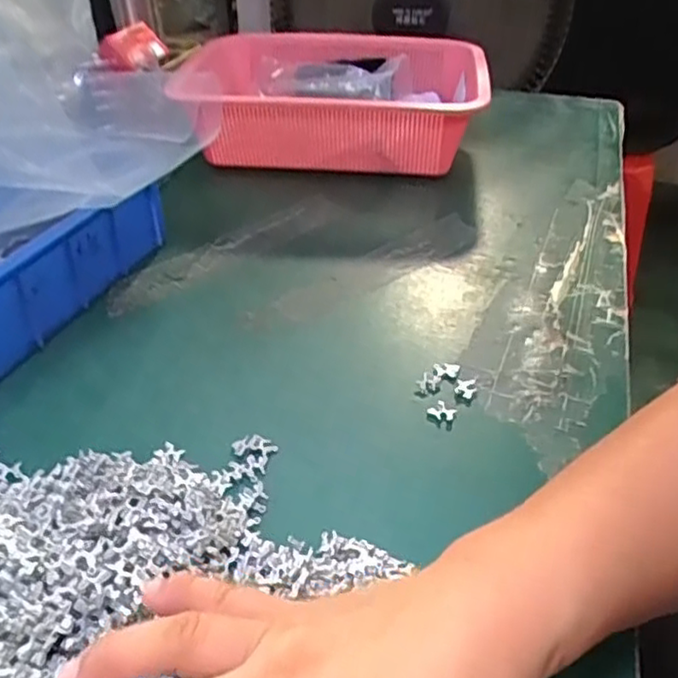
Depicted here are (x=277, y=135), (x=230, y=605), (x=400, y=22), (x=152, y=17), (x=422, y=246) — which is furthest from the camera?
(x=400, y=22)

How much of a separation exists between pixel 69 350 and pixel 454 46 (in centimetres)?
49.4

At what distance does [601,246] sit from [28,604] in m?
0.48

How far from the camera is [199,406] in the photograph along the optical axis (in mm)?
400

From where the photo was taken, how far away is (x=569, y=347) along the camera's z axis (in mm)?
439

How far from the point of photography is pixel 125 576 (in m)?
0.27

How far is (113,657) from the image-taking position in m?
0.21

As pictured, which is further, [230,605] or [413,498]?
[413,498]

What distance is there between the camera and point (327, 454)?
37.3 centimetres

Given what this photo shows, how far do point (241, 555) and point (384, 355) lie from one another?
0.17m

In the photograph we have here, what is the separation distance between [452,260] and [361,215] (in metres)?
0.10

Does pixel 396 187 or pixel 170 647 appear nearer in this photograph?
pixel 170 647

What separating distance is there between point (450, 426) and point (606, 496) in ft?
0.46

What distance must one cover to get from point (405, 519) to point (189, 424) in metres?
0.14

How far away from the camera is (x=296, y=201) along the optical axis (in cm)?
59.8

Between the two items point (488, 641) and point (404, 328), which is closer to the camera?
point (488, 641)

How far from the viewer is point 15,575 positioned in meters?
0.26

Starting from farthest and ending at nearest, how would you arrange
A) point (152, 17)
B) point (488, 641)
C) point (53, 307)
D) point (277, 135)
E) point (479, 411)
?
point (152, 17) → point (277, 135) → point (53, 307) → point (479, 411) → point (488, 641)

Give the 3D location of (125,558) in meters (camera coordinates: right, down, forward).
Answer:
(-0.089, 0.091, 0.277)

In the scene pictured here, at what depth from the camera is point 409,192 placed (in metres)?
0.62

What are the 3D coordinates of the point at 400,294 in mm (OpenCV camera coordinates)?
(45, -33, 488)

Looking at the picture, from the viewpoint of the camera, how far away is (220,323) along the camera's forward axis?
1.522ft

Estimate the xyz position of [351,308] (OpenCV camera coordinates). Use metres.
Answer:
(0.009, -0.022, 0.472)
